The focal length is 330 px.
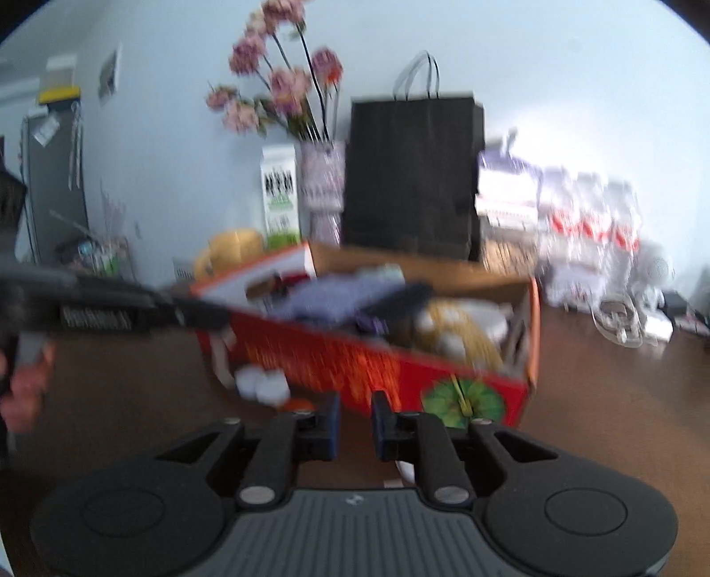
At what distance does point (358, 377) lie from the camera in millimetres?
243

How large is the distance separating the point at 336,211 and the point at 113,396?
545 millimetres

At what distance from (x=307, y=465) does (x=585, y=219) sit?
581 millimetres

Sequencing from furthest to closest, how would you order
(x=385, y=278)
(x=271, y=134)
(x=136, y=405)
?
(x=271, y=134) > (x=385, y=278) > (x=136, y=405)

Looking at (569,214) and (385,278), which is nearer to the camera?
(385,278)

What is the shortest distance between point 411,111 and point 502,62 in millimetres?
230

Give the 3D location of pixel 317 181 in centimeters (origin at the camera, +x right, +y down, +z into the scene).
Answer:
(-7.9, -28.5, 63.7)

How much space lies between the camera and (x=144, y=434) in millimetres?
227

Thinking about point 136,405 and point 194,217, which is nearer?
point 136,405

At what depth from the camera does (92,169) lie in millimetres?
1626

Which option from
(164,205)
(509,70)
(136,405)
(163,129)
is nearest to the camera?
(136,405)

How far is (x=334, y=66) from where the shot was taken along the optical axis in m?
0.424

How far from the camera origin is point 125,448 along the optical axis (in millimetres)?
210

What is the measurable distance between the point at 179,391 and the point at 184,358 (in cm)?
6.2

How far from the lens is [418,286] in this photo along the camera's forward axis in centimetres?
25.6

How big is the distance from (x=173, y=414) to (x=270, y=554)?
0.265 meters

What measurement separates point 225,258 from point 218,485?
0.493 meters

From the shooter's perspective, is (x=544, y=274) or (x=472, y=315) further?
(x=544, y=274)

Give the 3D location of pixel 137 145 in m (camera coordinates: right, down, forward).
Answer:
(-1.070, -0.853, 1.186)

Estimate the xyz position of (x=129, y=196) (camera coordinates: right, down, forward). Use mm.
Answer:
(-1207, -656, 1366)

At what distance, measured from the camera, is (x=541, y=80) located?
1.396 feet

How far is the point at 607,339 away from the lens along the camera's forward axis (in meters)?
0.366

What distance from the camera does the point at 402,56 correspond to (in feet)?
1.750
